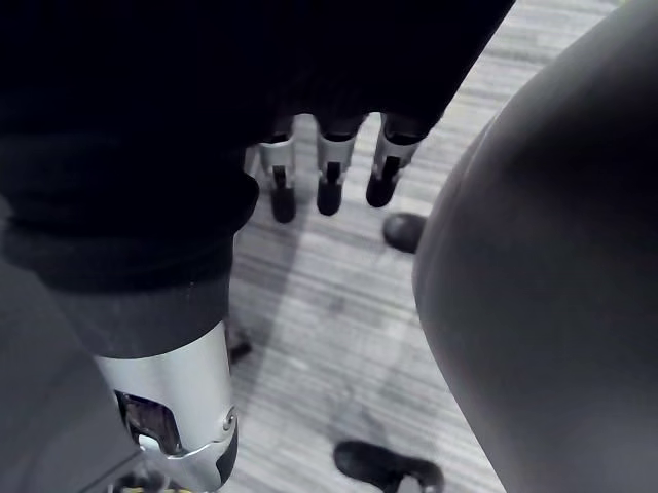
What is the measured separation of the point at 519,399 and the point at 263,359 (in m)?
0.598

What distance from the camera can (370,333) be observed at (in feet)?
1.926

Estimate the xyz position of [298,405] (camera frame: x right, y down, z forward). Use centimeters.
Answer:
(-4.3, 29.7, 62.8)

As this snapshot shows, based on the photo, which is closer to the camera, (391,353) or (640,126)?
(640,126)

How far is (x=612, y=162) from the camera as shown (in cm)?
8.3

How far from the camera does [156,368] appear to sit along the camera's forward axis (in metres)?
0.064

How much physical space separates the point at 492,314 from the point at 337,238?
0.494 metres

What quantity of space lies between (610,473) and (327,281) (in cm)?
53.3

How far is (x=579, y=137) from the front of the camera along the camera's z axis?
92mm

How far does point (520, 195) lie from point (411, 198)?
1.559 ft

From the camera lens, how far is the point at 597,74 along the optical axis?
0.300 feet

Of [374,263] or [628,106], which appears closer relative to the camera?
[628,106]

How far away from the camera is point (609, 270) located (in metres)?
0.081

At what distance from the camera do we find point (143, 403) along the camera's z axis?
6.6cm

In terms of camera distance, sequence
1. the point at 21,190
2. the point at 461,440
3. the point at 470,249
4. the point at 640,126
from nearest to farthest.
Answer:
the point at 21,190 < the point at 640,126 < the point at 470,249 < the point at 461,440

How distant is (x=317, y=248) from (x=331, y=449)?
1.295ft

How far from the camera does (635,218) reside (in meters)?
0.076

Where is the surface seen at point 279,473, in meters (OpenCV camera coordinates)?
(-0.084, 0.443, 0.639)

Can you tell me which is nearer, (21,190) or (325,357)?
(21,190)

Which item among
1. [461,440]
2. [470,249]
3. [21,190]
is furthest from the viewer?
[461,440]

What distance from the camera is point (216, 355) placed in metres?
0.081

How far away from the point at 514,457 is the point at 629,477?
0.132 feet

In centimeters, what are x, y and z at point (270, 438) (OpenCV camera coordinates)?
(-10.2, 37.2, 64.5)
